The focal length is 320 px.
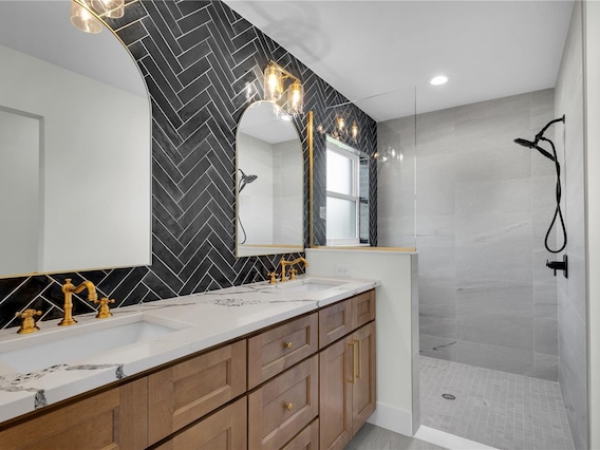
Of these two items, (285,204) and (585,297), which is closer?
(585,297)

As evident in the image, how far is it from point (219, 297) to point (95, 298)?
57 cm

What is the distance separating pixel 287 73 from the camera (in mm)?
2311

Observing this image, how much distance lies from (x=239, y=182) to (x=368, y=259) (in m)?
0.98

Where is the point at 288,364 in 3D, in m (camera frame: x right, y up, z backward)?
(-0.04, -0.57, -1.30)

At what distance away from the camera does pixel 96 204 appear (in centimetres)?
129

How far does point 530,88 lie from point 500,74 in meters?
0.47

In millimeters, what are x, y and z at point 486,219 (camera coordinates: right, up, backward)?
(1803, 57, -3084)

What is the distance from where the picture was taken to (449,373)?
2.93m

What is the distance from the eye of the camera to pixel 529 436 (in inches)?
77.6

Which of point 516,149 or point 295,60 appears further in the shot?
point 516,149

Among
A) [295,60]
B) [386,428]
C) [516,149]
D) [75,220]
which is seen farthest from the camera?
[516,149]

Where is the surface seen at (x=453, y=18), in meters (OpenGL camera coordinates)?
(0.95, 1.28, -1.97)

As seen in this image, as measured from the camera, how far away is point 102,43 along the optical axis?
1.31m

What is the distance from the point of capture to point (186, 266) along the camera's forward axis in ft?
5.25

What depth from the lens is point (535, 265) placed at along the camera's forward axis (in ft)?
9.36

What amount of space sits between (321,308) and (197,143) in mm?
1050

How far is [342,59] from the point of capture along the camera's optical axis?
2.44 meters

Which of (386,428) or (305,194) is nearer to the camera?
(386,428)

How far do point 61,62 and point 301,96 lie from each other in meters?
1.56

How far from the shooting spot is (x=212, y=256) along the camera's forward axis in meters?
1.74

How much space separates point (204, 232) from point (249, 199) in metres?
0.41

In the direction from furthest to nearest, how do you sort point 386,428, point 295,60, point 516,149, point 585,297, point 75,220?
point 516,149
point 295,60
point 386,428
point 585,297
point 75,220
